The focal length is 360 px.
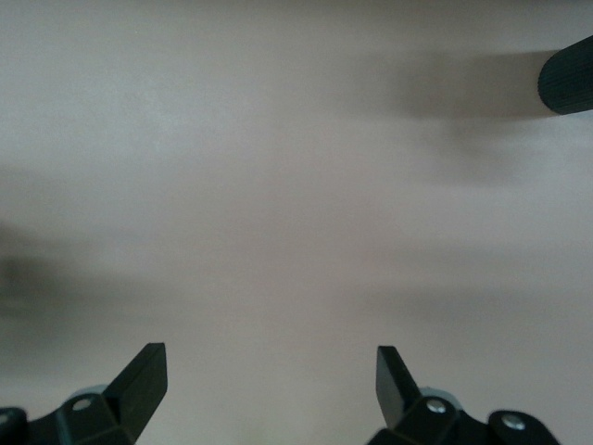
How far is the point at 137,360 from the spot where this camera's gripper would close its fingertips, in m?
0.059

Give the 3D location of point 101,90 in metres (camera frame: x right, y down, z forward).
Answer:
(-0.308, -0.208, 0.555)

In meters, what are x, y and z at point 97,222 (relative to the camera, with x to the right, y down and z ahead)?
(-0.333, -0.003, 0.591)

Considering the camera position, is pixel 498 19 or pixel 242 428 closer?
pixel 498 19

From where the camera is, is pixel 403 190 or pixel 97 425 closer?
pixel 97 425

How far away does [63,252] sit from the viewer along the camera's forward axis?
1.972 ft

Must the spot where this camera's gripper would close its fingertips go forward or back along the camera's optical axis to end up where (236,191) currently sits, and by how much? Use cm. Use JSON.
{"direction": "forward", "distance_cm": 41.3}

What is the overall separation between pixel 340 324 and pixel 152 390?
0.504 m

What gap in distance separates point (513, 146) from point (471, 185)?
88 millimetres

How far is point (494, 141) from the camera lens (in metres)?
0.555

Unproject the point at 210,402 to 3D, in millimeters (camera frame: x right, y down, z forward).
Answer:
(-159, 323, 644)

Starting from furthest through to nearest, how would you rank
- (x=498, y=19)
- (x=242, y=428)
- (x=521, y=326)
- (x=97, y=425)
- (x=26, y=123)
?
(x=242, y=428), (x=521, y=326), (x=26, y=123), (x=498, y=19), (x=97, y=425)

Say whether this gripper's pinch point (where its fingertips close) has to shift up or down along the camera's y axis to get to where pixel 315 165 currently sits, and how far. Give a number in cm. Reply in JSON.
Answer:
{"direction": "up", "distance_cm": 15.2}

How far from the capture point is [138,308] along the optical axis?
0.615 meters

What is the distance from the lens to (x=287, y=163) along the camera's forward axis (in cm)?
56.8

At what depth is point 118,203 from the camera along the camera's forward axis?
1.918 ft

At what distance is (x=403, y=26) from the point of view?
20.83 inches

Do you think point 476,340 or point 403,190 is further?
point 476,340

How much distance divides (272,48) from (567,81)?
409 millimetres

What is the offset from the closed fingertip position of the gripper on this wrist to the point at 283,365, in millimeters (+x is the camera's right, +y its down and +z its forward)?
(-15, 189, 464)

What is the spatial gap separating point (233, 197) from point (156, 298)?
223mm

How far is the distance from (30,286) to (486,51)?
2.738 ft

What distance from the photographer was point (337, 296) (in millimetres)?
604

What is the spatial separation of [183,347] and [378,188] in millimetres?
430

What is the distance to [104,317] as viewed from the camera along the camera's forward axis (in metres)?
0.620

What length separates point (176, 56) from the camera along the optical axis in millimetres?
543

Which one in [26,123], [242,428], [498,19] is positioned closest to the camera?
[498,19]
